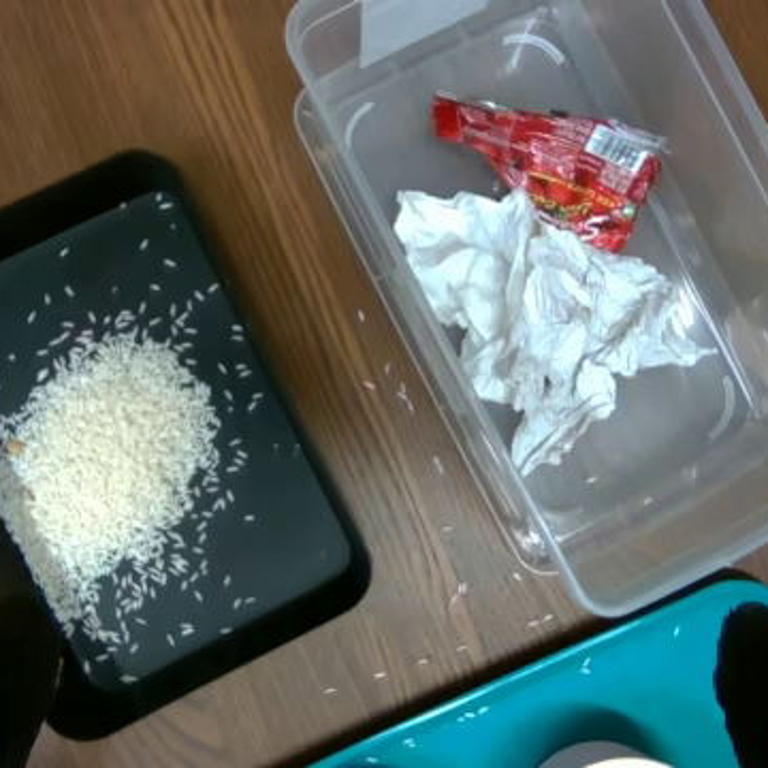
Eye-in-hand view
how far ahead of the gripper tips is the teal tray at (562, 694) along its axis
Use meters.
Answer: About 0.22 m.
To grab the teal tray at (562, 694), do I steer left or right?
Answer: Right.
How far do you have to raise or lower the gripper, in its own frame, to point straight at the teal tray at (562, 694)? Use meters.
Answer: 0.27 m down.
